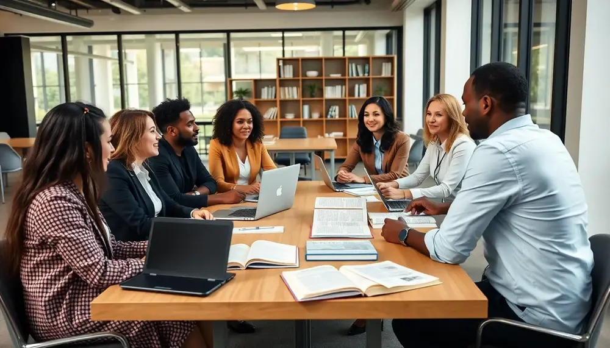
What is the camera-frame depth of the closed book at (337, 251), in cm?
186.9
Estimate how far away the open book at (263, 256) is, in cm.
183.3
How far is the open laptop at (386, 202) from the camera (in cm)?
274.0
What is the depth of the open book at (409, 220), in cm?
242.8
